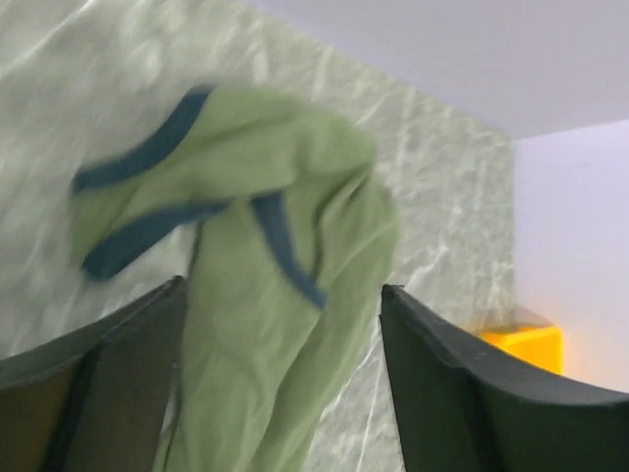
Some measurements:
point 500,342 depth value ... 0.601 metres
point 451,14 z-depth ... 0.411 metres
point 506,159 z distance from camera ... 0.770 metres
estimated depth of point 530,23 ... 0.427 metres
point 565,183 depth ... 0.760 metres
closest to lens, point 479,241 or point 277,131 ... point 277,131
